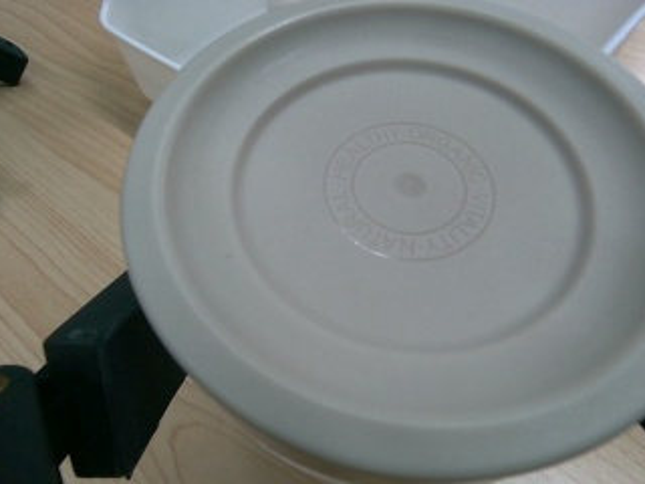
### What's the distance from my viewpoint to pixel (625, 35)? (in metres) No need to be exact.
0.13 m

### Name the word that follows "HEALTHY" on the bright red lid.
"ORGANIC", but the lid is grey-beige.

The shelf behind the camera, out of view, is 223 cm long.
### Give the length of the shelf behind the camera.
The shelf behind the camera is 223 cm long.

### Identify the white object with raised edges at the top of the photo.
It looks like a white plastic tray or container.

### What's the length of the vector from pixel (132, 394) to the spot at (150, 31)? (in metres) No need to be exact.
0.24 m

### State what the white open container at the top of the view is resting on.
It is resting on a light wood-grain table.

